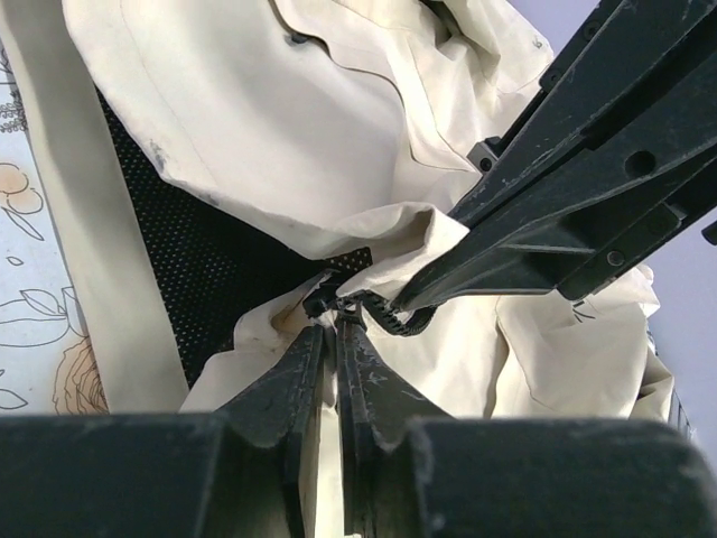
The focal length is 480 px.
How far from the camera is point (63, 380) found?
0.439 feet

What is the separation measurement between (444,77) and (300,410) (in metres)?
0.38

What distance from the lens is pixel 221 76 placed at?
217 mm

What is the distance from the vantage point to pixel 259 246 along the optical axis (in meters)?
0.21

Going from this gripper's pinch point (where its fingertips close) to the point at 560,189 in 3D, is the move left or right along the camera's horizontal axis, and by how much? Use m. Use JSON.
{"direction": "right", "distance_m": 0.066}

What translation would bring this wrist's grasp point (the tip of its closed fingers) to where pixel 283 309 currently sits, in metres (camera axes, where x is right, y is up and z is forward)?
(-0.019, 0.006, 0.020)

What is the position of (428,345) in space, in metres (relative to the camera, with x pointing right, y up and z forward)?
(0.038, -0.042, 0.263)

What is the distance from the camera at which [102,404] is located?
140mm

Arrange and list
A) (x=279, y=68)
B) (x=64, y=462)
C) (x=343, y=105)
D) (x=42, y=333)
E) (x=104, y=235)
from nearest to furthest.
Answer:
(x=64, y=462)
(x=42, y=333)
(x=104, y=235)
(x=279, y=68)
(x=343, y=105)

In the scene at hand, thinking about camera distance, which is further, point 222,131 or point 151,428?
point 222,131

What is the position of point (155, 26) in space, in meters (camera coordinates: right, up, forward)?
(-0.082, 0.098, 0.192)

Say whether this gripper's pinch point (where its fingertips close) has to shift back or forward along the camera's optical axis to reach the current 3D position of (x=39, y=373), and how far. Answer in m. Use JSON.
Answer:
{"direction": "back", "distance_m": 0.019}

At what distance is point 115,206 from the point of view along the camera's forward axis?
0.534 feet

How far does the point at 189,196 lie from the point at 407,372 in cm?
13.1

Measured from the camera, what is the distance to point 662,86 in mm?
139

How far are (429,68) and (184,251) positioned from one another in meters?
0.30

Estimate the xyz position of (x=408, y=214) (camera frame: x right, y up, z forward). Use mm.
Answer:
(14, 16, 141)

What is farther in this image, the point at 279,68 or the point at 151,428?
the point at 279,68

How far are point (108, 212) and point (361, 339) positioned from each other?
0.10 meters

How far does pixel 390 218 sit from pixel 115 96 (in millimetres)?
101

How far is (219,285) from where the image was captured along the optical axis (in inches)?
7.26

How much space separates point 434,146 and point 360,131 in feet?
0.30

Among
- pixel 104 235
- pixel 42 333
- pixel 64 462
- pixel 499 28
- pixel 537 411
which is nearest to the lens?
pixel 64 462

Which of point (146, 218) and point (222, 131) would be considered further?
point (222, 131)

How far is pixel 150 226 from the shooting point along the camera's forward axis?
6.71 inches

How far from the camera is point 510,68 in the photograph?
1.588ft

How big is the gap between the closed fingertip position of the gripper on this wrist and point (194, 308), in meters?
0.06
